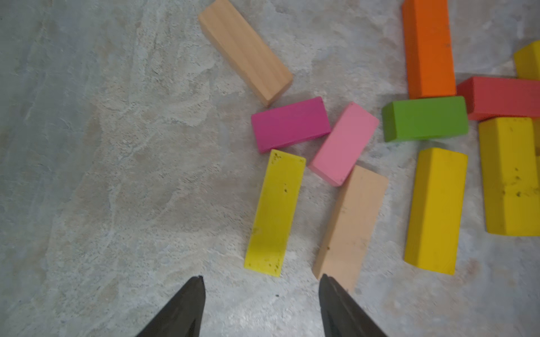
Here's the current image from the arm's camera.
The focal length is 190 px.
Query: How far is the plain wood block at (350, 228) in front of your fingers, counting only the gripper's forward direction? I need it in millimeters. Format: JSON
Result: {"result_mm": 47}
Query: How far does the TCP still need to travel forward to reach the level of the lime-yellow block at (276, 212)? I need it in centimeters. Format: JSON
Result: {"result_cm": 5}
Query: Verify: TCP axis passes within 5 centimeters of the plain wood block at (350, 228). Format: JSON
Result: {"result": false}
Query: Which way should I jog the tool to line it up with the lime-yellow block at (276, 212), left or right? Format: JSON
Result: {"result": "right"}
